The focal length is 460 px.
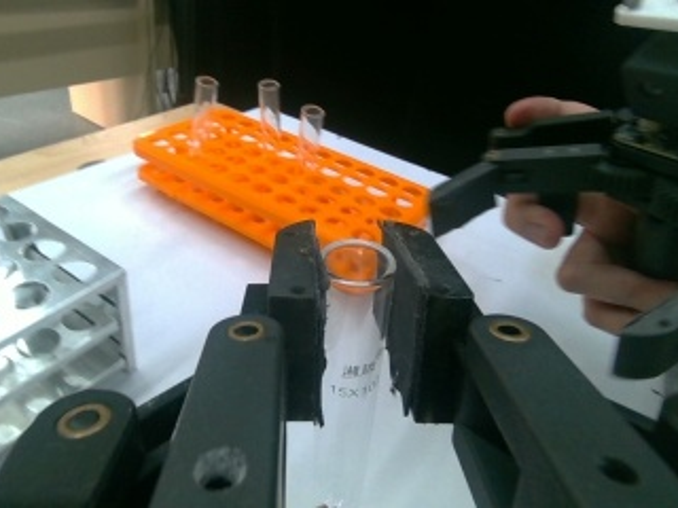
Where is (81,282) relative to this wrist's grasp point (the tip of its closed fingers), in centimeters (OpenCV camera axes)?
(-12.0, 1.1, 9.2)

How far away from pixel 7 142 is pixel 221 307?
1965 millimetres

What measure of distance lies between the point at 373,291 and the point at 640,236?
192 mm

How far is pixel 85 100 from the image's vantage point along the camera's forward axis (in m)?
1.960

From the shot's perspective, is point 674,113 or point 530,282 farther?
point 530,282

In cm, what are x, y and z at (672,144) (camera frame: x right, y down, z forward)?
(13.2, -4.3, 19.3)

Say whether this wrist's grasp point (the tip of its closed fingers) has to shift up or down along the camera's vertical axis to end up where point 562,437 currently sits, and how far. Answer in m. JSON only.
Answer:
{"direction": "down", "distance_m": 0.019}

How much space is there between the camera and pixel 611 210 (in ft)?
0.777

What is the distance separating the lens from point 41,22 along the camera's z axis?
1.341 metres

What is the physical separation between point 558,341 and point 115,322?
0.974ft

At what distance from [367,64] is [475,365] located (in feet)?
4.018

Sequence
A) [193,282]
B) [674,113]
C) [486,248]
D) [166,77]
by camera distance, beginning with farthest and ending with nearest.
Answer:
[166,77] → [486,248] → [193,282] → [674,113]

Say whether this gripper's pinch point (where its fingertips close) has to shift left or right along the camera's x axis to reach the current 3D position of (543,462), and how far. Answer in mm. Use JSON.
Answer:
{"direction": "right", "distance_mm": 21}

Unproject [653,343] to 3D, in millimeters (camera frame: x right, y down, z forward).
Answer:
(95, 27, 147)

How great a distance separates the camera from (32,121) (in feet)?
6.299

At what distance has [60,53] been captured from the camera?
1428mm

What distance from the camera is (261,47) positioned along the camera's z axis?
4.483 ft

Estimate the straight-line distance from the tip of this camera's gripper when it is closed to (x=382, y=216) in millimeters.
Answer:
238

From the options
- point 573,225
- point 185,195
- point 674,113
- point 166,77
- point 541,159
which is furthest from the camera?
point 166,77

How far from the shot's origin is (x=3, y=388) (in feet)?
0.608

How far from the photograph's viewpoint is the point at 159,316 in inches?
11.53

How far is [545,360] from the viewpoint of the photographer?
0.068 m

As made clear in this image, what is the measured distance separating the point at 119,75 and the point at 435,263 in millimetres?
1872

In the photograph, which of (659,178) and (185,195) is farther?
(185,195)

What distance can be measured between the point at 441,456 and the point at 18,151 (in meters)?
2.026

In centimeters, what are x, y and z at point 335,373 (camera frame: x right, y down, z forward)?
(-0.1, 2.5, 9.7)

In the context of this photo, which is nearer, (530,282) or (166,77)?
(530,282)
